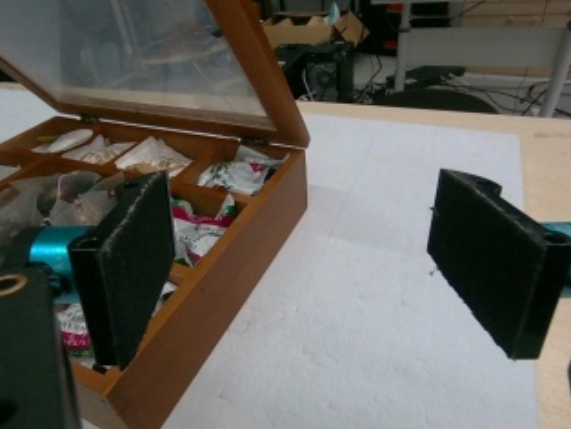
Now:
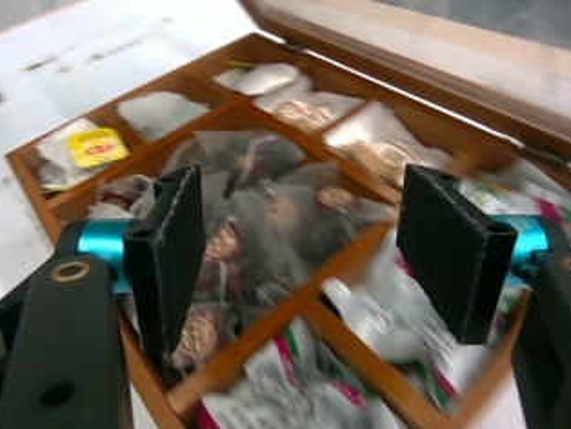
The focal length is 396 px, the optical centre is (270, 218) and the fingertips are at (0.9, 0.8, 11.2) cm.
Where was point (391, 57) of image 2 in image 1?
[151, 107]
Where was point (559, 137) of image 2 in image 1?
[249, 126]
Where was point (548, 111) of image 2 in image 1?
[236, 114]
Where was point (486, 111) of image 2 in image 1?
[213, 125]
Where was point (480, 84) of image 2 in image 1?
[201, 109]
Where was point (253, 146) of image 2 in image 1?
[61, 180]
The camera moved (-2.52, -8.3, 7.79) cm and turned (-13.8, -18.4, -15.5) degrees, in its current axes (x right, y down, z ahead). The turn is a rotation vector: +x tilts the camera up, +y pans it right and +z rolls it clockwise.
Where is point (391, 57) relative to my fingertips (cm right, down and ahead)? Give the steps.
Same point in image 1: (151, 107)
Lens distortion: small
Without the rotation = (151, 107) rotated by (13.8, 18.4, 15.5) degrees = (325, -13)
Parallax in y = -13 - 57 = -70 px
Pixels from centre = -13 - 218 = -231 px
Depth = (focal length · move down - pixels from centre · move ahead) / parallax = (396 · (-8.3) - (-231) · 7.79) / (-70) = (-3286.8 - (-1799.49)) / (-70) = -1487.31 / (-70) = 21.2 cm
Right of the camera ≈ 6.6 cm
Down from the camera ≈ -8.8 cm
Offset = (right, down, depth) - fingertips = (6.6, -8.8, 21.2) - (0.9, 0.8, 11.2) = (5.7, -9.6, 10.0) cm
If I closed now, would that point be between the fingertips? no
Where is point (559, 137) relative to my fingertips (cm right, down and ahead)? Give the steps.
Same point in image 1: (249, 126)
Lens distortion: small
Without the rotation = (249, 126) rotated by (13.8, 18.4, 15.5) degrees = (426, 26)
Parallax in x = 426 - 559 = -133 px
Pixels from centre = 426 - 270 = 156 px
Depth = (focal length · move right - pixels from centre · move ahead) / parallax = (396 · (-2.52) - 156 · 7.79) / (-133) = (-997.92 - 1215.24) / (-133) = -2213.16 / (-133) = 16.6 cm
Right of the camera = (x - centre x) · depth / focal length = (559 - 270) · 16.6 / 396 = 12.1 cm
Down from the camera = (y - centre y) · depth / focal length = (137 - 218) · 16.6 / 396 = -3.4 cm
Offset = (right, down, depth) - fingertips = (12.1, -3.4, 16.6) - (0.9, 0.8, 11.2) = (11.2, -4.2, 5.4) cm
If I closed now, would that point be between the fingertips? no
